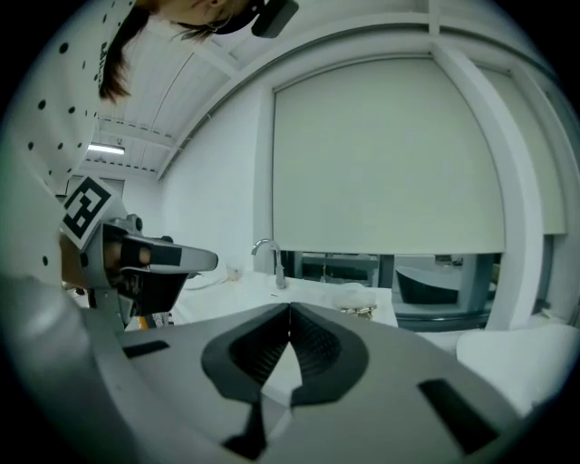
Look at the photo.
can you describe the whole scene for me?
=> it's a wide fisheye view of a bright, mostly white room, with an open gripper with black fingers at the bottom. a person in spotted white clothing is at the upper left, near another device carrying a black and white square marker. ahead there's a white counter with a curved metal faucet, and a big pale blind covers most of the window behind it.
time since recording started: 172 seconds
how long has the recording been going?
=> 172 seconds
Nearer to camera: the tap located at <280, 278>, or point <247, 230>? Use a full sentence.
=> Comparing how far the tap located at <280, 278> and point <247, 230> are from the camera, the nearer is the tap located at <280, 278>.
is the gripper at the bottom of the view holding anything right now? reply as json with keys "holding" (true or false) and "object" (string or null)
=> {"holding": false, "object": null}
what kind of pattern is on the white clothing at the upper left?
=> black polka dots
